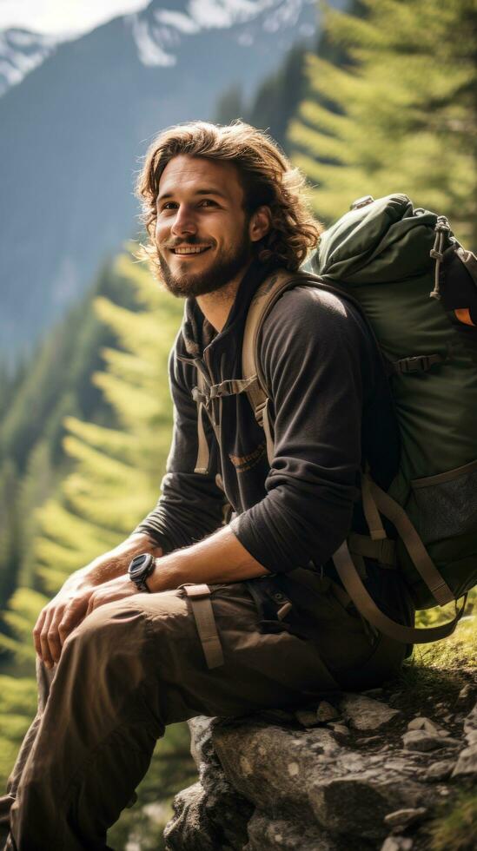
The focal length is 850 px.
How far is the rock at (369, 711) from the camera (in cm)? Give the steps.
Edge pixels: (341, 702), (394, 718)
Real size ≈ 16.1 cm
Size in the image = √((394 − 341)² + (718 − 702)²) = 55 px
Depth = focal length × real size / size in the image = 850 × 16.1 / 55 = 248.8 cm
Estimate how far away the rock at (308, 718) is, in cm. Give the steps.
Edge pixels: (297, 718), (318, 718)
Real size ≈ 6.4 cm
Size in the image = 318 − 297 = 21 px
Depth = focal length × real size / size in the image = 850 × 6.4 / 21 = 259.0 cm
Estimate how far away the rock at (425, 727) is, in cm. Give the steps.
Edge pixels: (407, 725), (448, 733)
Real size ≈ 11.3 cm
Size in the image = √((448 − 407)² + (733 − 725)²) = 42 px
Depth = focal length × real size / size in the image = 850 × 11.3 / 42 = 228.7 cm
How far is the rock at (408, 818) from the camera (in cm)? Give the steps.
Edge pixels: (386, 826), (426, 809)
Real size ≈ 10.4 cm
Size in the image = √((426 − 386)² + (826 − 809)²) = 43 px
Depth = focal length × real size / size in the image = 850 × 10.4 / 43 = 205.6 cm
